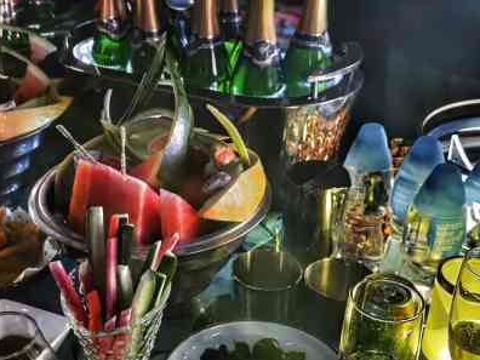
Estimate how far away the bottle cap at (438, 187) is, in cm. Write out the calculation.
Endpoints: (442, 163), (442, 220)
True size ≈ 6.5 cm
Apparent size = 220 - 163 = 57 px
Focal length ≈ 660 px
Depth = focal length · true size / apparent size = 660 · 6.5 / 57 = 75.3 cm
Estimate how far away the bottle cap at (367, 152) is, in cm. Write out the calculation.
Endpoints: (368, 122), (368, 173)
True size ≈ 6.6 cm
Apparent size = 173 - 122 = 51 px
Depth = focal length · true size / apparent size = 660 · 6.6 / 51 = 85.4 cm
